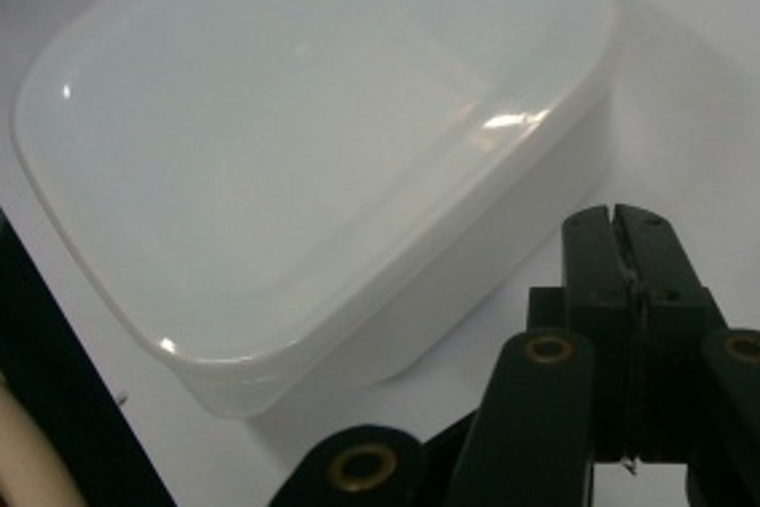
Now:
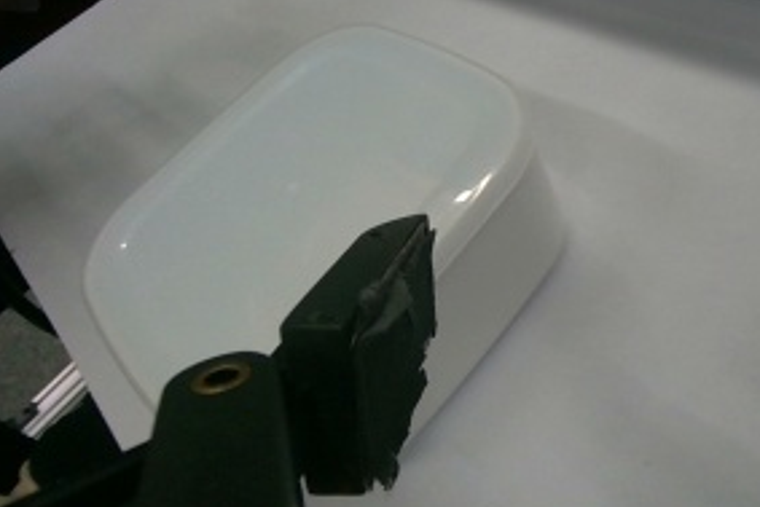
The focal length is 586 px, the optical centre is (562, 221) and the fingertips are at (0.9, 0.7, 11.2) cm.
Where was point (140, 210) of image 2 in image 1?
[89, 42]
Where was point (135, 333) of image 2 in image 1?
[86, 210]
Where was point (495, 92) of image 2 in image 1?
out of view
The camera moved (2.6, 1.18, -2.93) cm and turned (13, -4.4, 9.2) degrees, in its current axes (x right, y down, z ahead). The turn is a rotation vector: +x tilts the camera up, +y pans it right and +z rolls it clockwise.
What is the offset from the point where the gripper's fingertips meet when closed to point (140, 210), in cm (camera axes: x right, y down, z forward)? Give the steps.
Match in image 1: (89, 42)
Lens distortion: small
Without the rotation = (89, 42) rotated by (-13, 4.4, -9.2) degrees = (160, 253)
Shift in y = 253 - 210 = 43 px
Pixels from centre = 253 - 221 = 32 px
Depth = (focal length * move down - pixels from centre * move ahead) / shift = (586 * 1.18 - 32 * (-2.93)) / 43 = (691.48 - (-93.76)) / 43 = 785.24 / 43 = 18.3 cm
Right of the camera = (x - centre x) * depth / focal length = (140 - 562) * 18.3 / 586 = -13.2 cm
Down from the camera = (y - centre y) * depth / focal length = (210 - 221) * 18.3 / 586 = -0.3 cm
From the fingertips = (right, down, depth) - fingertips = (-13.2, -0.3, 18.3) - (0.9, 0.7, 11.2) = (-14.1, -1.0, 7.1) cm
Between the fingers? no
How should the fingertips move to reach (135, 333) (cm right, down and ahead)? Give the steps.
Match in image 1: (86, 210)
Lens distortion: small
Without the rotation = (86, 210) rotated by (-13, 4.4, -9.2) degrees = (156, 413)
Shift in y = 413 - 333 = 80 px
Pixels from centre = 413 - 221 = 192 px
Depth = (focal length * move down - pixels from centre * move ahead) / shift = (586 * 1.18 - 192 * (-2.93)) / 80 = (691.48 - (-562.56)) / 80 = 1254.04 / 80 = 15.7 cm
Right of the camera = (x - centre x) * depth / focal length = (135 - 562) * 15.7 / 586 = -11.4 cm
Down from the camera = (y - centre y) * depth / focal length = (333 - 221) * 15.7 / 586 = 3.0 cm
From the fingertips = (right, down, depth) - fingertips = (-11.4, 3.0, 15.7) - (0.9, 0.7, 11.2) = (-12.3, 2.3, 4.5) cm
Between the fingers? no
